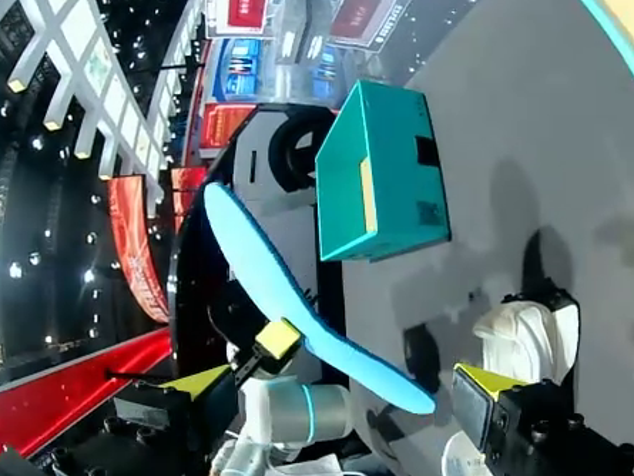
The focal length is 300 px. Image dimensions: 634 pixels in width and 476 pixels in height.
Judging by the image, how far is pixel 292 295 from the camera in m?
0.20

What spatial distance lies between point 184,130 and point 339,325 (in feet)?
19.69

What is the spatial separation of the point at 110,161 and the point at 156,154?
1.12m

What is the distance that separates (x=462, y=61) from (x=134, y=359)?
22.458ft

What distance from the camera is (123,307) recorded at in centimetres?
526.0

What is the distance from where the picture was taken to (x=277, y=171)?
9.245 ft

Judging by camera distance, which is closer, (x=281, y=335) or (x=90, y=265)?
(x=281, y=335)

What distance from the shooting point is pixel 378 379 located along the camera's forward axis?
8.26 inches

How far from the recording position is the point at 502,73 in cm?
32.8

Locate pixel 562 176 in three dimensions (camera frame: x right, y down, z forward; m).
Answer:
(0.276, -0.079, 0.257)

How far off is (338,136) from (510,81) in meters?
0.45

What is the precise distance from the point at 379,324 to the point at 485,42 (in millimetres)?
698

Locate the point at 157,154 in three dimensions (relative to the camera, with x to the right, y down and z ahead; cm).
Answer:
(-368.6, -196.3, 610.6)

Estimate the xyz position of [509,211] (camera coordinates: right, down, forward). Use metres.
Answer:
(0.256, -0.041, 0.347)

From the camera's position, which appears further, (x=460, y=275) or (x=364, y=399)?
(x=364, y=399)

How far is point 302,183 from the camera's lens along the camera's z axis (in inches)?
113.11

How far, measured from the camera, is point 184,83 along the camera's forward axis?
641.4cm

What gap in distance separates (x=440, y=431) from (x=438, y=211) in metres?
0.42

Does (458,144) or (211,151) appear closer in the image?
(458,144)

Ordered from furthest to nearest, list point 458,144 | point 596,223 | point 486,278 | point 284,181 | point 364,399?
point 284,181 > point 364,399 > point 458,144 > point 486,278 > point 596,223

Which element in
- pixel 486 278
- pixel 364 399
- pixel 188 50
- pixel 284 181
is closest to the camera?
pixel 486 278

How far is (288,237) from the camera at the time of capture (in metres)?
2.78

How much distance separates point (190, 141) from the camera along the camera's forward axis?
6359 mm
